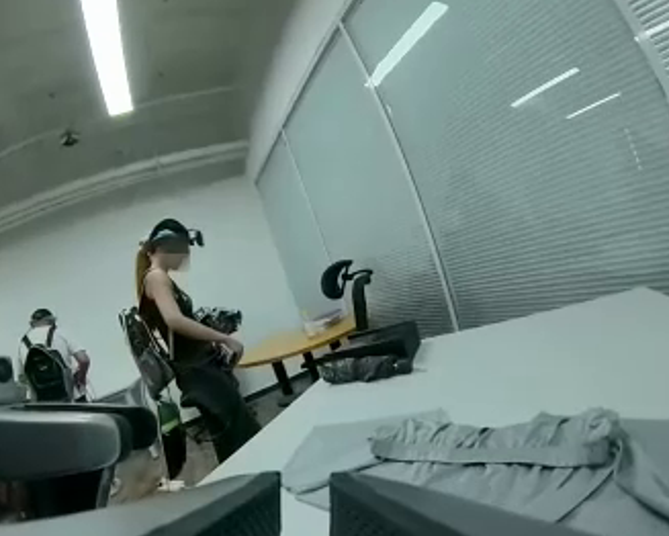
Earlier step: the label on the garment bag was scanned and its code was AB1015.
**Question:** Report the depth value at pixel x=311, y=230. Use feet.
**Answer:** 8.2 ft

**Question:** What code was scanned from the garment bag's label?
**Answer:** The code scanned from the label was AB1015.

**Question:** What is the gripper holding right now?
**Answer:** Nothing, it is empty.

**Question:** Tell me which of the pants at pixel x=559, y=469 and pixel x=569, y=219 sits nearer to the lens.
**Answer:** The pants at pixel x=559, y=469

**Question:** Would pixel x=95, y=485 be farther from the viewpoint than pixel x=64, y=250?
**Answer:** No

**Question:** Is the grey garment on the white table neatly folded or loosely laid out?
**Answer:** It is loosely laid out and wrinkled.

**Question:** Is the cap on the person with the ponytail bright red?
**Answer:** No, the cap is black.

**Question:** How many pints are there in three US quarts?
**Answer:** There are six US pints in three US quarts.

